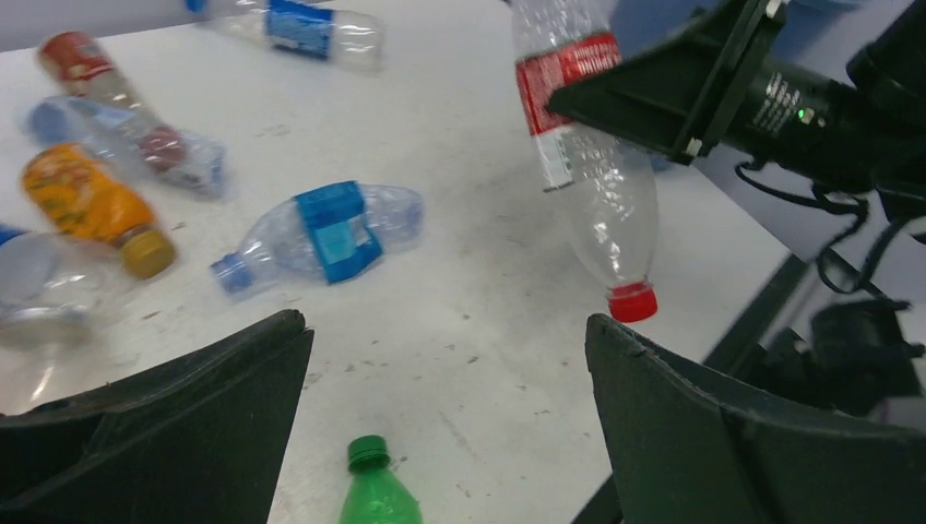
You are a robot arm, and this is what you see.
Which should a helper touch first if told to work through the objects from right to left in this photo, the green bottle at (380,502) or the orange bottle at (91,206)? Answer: the green bottle
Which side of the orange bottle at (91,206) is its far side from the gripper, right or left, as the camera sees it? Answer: left
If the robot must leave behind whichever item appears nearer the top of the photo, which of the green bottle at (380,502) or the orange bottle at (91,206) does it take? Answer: the green bottle
